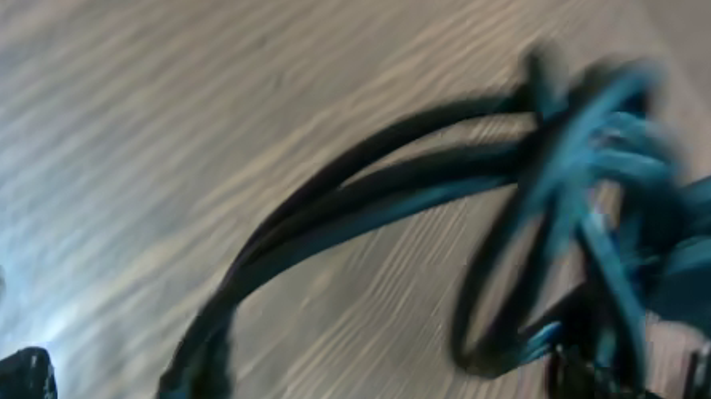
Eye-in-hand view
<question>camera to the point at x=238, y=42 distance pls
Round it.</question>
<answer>28 centimetres</answer>
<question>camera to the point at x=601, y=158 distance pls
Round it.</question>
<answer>8 centimetres</answer>
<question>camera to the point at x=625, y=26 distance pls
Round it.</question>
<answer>66 centimetres</answer>
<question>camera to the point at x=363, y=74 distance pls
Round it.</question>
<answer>34 centimetres</answer>
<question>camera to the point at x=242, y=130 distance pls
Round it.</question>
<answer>27 centimetres</answer>
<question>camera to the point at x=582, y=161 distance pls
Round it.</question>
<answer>8 centimetres</answer>
